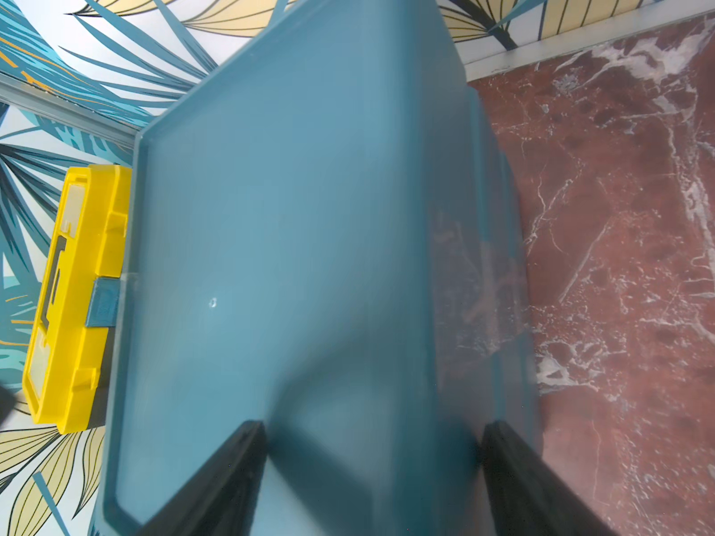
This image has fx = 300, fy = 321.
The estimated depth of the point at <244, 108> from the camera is 132 mm.
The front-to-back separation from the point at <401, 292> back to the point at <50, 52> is 341 mm.
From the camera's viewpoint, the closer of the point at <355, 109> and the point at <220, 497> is the point at <220, 497>.
